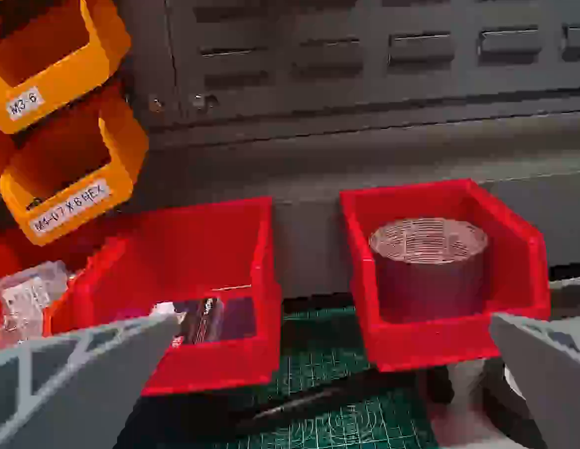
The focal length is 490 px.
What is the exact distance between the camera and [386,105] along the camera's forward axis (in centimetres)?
37.9

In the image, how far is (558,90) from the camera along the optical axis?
37.4cm

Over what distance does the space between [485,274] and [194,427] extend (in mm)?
246

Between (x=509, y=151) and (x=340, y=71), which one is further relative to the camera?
(x=509, y=151)

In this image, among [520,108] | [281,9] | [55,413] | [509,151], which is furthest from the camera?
[509,151]

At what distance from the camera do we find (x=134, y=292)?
333 mm

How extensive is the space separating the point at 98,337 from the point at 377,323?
0.19m

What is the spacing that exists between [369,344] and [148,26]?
0.28 m

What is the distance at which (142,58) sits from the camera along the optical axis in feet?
1.20

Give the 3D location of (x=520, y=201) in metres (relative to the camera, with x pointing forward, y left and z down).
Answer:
(0.371, -0.186, -0.017)

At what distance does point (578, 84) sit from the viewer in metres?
0.37

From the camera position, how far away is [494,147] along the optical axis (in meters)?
0.42

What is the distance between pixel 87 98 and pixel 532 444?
1.297ft

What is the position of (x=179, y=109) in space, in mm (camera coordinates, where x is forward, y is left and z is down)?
(379, 88, -90)

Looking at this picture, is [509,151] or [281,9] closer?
[281,9]

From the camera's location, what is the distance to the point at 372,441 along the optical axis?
33.9 cm

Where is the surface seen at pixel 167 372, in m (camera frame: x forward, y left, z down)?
(0.266, 0.067, 0.081)

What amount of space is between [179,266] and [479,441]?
0.26 m

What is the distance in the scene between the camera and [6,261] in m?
0.35

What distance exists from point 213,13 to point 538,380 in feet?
1.13

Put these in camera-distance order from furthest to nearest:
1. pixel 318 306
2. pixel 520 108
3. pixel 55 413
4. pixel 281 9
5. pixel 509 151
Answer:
pixel 318 306 > pixel 509 151 > pixel 520 108 > pixel 281 9 > pixel 55 413

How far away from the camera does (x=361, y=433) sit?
0.35 meters

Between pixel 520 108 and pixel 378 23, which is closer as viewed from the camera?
pixel 378 23
